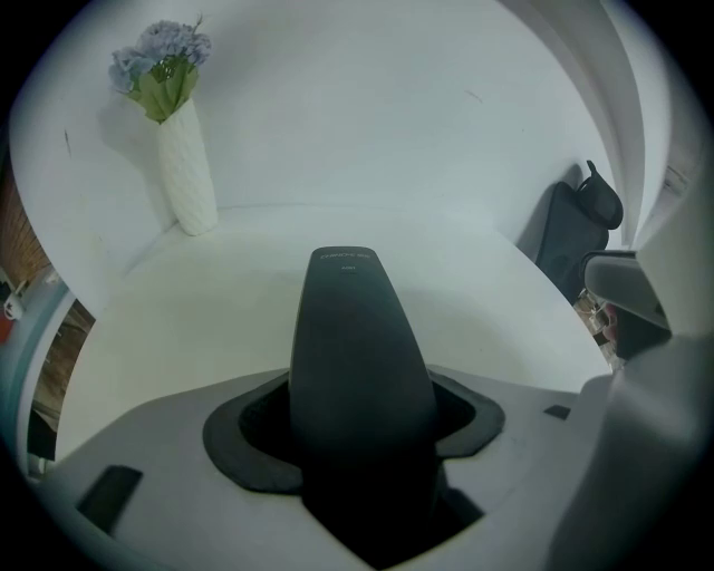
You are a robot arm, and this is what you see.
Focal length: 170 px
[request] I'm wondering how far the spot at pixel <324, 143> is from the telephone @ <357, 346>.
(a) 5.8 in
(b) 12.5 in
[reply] (b) 12.5 in
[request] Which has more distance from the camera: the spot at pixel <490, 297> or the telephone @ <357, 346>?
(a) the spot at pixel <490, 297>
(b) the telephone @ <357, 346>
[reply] (a) the spot at pixel <490, 297>
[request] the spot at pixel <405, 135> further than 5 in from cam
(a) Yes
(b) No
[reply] (a) Yes
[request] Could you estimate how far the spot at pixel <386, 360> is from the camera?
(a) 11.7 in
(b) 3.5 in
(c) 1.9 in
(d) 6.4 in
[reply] (b) 3.5 in
